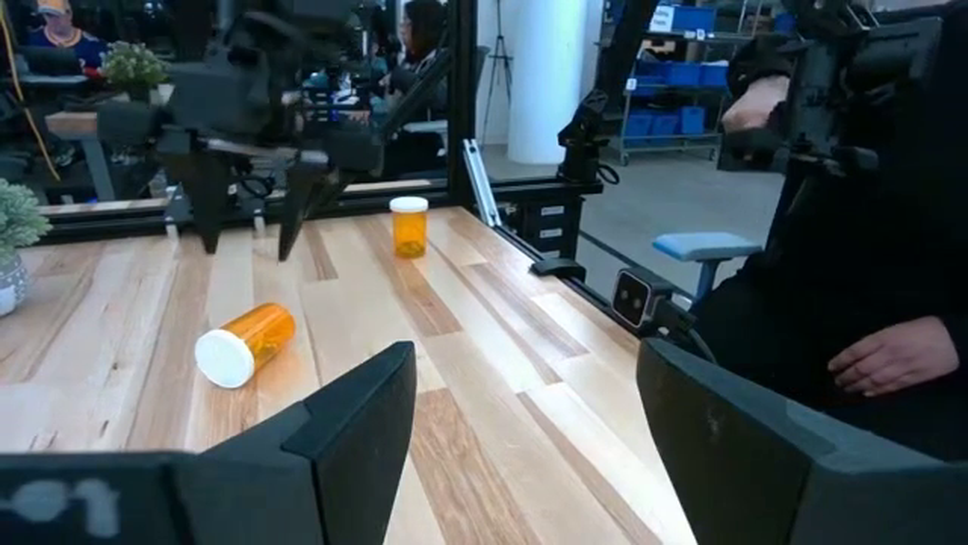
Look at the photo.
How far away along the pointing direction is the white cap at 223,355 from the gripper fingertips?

approximately 22 centimetres

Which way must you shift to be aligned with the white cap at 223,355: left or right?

left

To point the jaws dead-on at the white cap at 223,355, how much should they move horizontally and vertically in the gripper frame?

left by 21 centimetres / down by 12 centimetres

